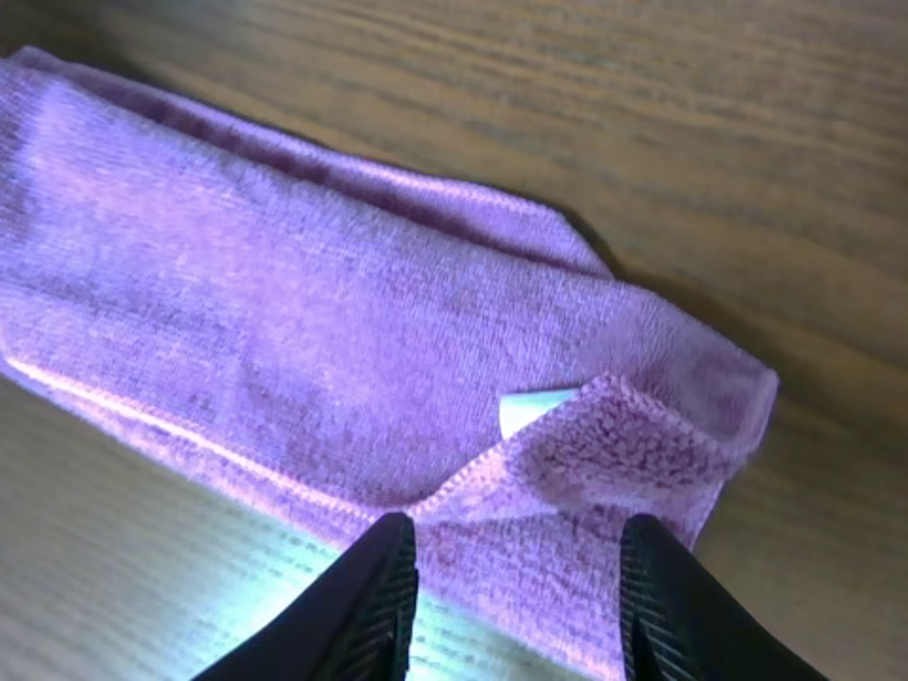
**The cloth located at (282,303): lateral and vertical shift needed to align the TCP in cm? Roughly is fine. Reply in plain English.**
Along its own axes, the gripper should go toward the cloth located at (282,303) by 7 cm left and 0 cm up.

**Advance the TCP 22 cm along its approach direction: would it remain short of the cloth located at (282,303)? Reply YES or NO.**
NO

